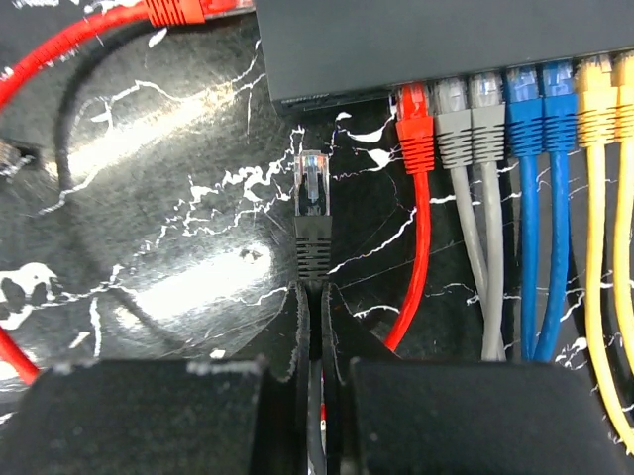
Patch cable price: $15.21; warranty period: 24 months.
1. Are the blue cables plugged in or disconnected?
The blue cables are plugged into the dark box.
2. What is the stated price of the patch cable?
The stated price of the patch cable is $15.21.
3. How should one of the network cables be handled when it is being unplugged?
Press the clip, pull the plug
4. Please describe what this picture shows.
A dark gripper holds a network cable above a black marbled surface, near a dark box with red, grey, blue and yellow cables plugged into it.
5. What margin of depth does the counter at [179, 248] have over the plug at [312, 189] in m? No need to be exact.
~0.05 meters
